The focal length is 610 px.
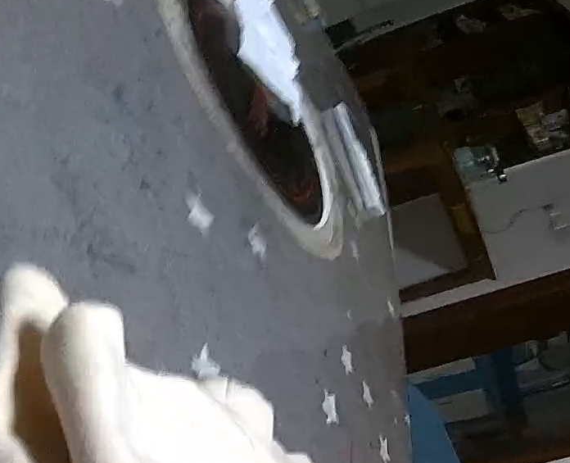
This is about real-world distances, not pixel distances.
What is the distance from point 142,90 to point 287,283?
0.528ft

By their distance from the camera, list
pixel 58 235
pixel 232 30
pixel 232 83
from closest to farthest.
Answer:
1. pixel 58 235
2. pixel 232 83
3. pixel 232 30

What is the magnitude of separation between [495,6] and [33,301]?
524.8cm

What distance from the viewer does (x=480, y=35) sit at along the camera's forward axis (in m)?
4.46

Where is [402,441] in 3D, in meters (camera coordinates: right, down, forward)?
(0.119, 0.196, 0.561)

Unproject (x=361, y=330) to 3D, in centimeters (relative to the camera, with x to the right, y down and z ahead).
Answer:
(7.0, 8.7, 54.3)

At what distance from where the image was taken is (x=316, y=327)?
1.405 feet

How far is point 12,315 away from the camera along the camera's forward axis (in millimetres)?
155

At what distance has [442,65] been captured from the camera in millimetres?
4519

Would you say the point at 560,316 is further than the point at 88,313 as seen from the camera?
Yes

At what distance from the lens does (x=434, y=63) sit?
4555 millimetres

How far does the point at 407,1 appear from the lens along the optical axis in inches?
186.10

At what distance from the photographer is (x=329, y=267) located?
515 mm

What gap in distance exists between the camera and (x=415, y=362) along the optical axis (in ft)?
9.34

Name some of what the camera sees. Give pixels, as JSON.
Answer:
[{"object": "cream garment", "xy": [164, 435]}]

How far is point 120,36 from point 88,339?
233 mm

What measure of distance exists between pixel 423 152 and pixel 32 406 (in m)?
2.29

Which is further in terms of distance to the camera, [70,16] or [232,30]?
[232,30]
